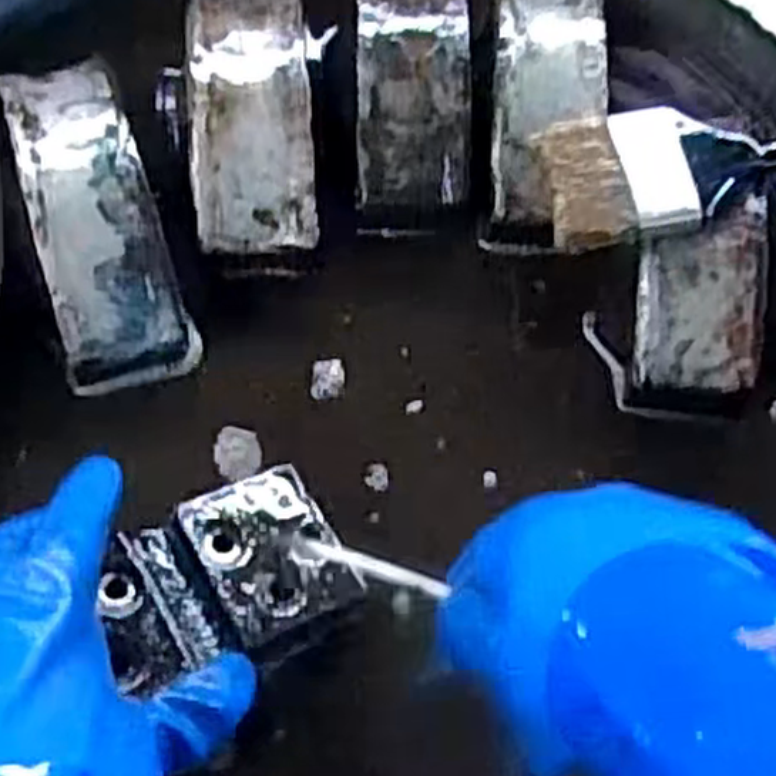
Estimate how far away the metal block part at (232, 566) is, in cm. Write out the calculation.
Opposite edges: (106, 639), (335, 532)
Physical size: about 11.0 cm
Size in the image = sqrt((335 - 106)^2 + (639 - 532)^2) = 253 px
Focal length: about 1070 px
Distance = focal length * physical size / size in the image = 1070 * 11.0 / 253 = 46.5 cm
